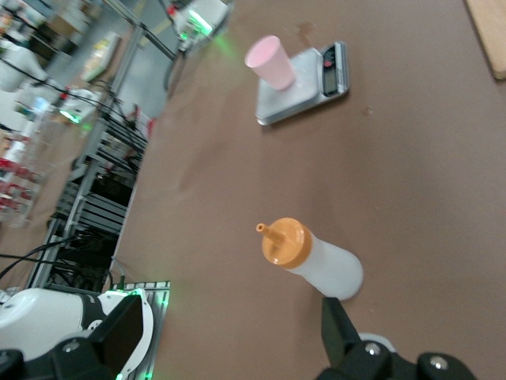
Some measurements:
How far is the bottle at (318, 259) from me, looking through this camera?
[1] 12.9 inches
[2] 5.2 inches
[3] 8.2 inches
1
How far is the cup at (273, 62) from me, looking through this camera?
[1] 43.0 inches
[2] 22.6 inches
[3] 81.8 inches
2
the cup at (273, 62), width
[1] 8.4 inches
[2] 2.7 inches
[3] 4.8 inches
2
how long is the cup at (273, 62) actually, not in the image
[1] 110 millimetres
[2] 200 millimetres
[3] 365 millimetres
1
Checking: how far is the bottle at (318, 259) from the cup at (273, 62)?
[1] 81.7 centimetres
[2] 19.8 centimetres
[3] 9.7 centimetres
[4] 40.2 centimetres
4
